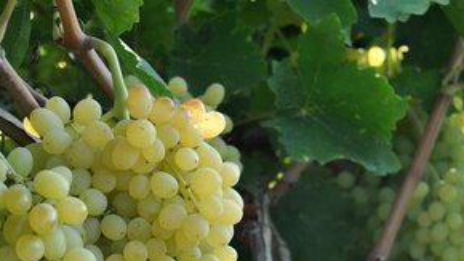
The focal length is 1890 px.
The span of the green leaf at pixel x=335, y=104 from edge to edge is 8.3 cm.
